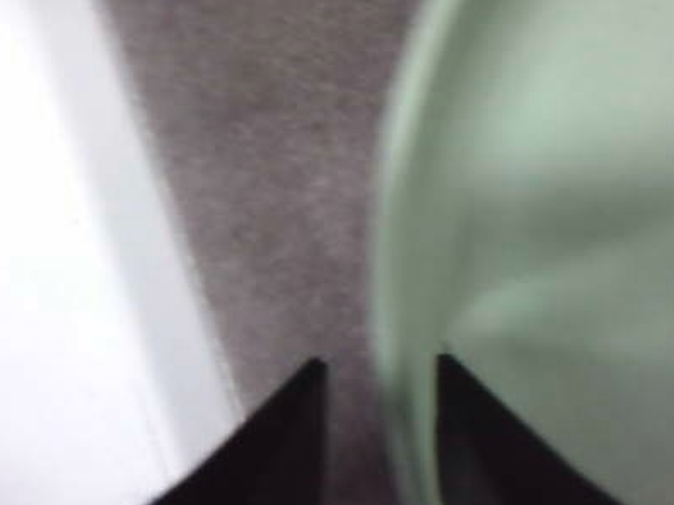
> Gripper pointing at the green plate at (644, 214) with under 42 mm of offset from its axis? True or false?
False
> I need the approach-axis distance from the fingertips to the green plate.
36 mm
